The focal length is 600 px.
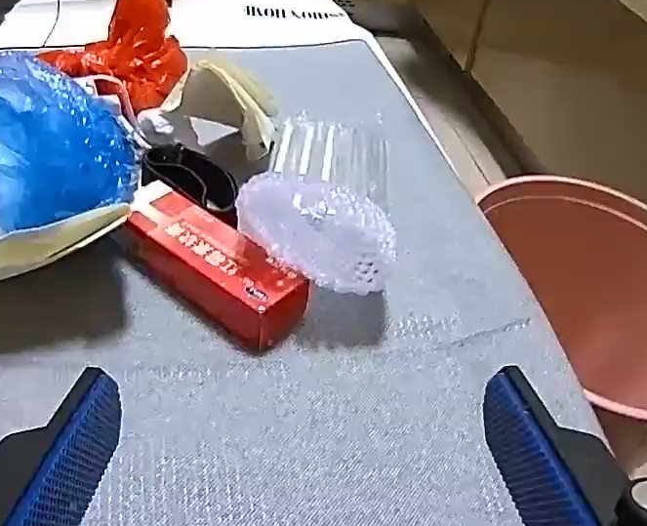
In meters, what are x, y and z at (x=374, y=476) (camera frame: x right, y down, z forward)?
(0.020, 0.084, 0.226)

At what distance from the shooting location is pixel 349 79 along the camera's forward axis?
0.473m

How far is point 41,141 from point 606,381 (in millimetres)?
526

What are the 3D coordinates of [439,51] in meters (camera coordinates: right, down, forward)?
(0.285, -0.509, 1.374)

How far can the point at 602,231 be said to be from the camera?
19.57 inches

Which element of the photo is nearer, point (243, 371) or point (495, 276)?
point (243, 371)

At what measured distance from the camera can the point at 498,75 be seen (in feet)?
3.224

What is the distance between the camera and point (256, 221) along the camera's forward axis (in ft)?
0.836

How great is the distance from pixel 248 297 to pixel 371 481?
93 millimetres

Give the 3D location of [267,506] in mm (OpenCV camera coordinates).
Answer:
(-20, 91, 210)

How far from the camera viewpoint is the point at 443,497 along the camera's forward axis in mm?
222

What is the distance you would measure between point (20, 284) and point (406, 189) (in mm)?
228

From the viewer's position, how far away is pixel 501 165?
104.0 cm

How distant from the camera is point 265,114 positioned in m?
0.380

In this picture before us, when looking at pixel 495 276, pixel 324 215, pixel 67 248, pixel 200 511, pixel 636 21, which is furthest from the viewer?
pixel 636 21

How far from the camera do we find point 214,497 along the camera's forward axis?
0.688 ft

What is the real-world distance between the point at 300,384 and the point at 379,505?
0.212ft

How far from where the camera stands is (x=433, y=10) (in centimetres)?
122.3

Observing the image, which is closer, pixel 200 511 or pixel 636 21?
pixel 200 511

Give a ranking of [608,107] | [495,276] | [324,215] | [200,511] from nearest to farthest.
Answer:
[200,511] < [324,215] < [495,276] < [608,107]

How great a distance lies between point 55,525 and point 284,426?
0.532 ft

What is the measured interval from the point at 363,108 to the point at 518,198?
0.152 m
